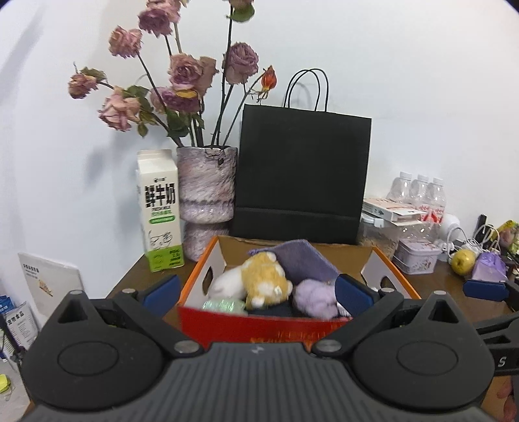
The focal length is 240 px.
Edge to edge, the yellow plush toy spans 0.057 m.
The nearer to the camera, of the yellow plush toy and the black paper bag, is the yellow plush toy.
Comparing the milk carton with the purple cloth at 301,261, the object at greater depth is the milk carton.
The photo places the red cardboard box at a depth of 0.468 m.
